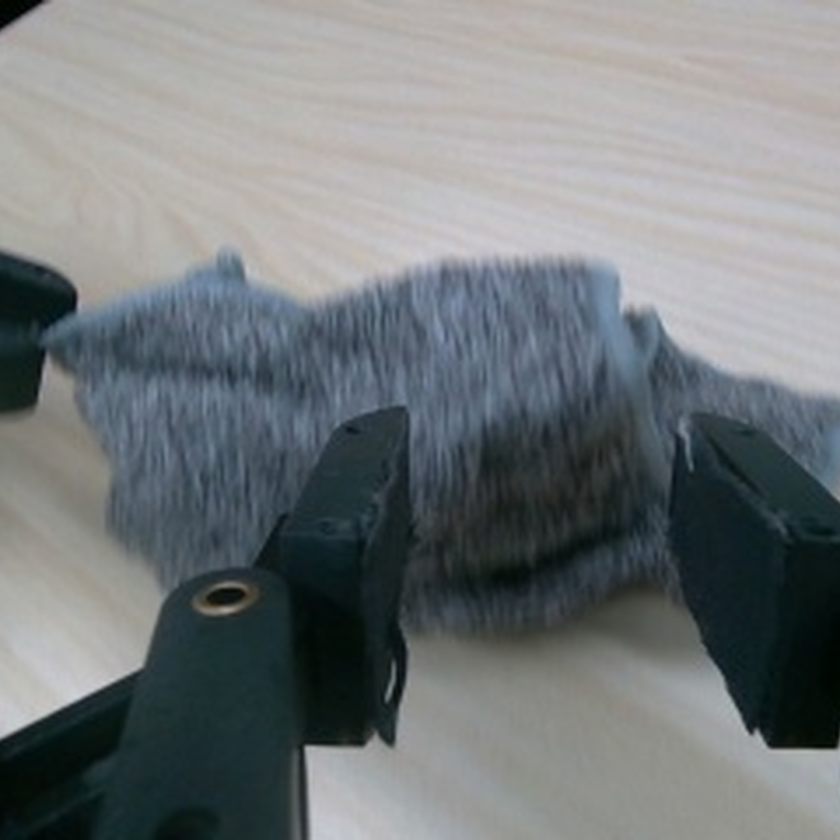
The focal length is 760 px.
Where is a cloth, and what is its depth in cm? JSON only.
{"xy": [439, 390], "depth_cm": 16.4}
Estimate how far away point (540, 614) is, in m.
0.188
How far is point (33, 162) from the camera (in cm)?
35.9
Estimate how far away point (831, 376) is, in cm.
22.0
